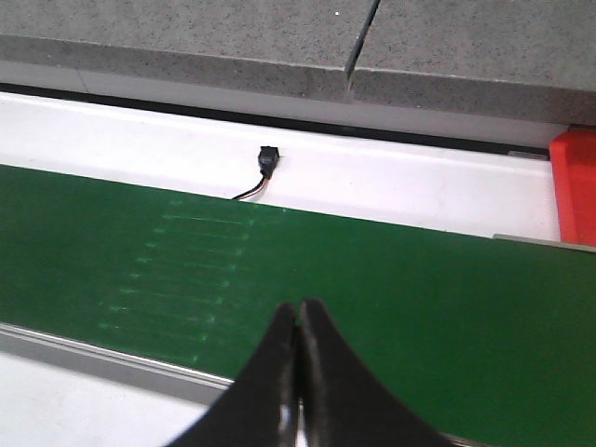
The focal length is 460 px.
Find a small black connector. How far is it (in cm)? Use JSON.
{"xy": [270, 154], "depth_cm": 50.5}
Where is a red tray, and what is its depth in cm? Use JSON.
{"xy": [572, 148], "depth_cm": 46.1}
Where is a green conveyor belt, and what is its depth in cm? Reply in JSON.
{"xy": [475, 326], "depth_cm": 30.4}
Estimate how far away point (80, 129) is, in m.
0.59
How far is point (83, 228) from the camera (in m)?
0.39
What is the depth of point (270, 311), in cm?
32.3
